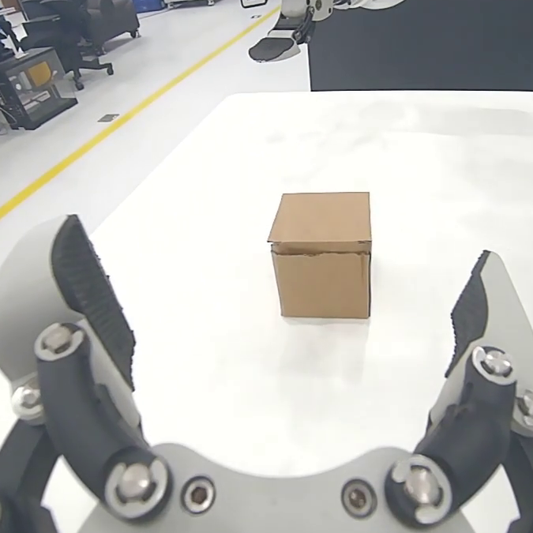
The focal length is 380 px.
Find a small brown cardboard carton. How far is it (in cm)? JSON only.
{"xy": [320, 235], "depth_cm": 30.2}
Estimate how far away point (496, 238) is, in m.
0.39
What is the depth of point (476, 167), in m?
0.49
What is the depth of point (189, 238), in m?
0.46
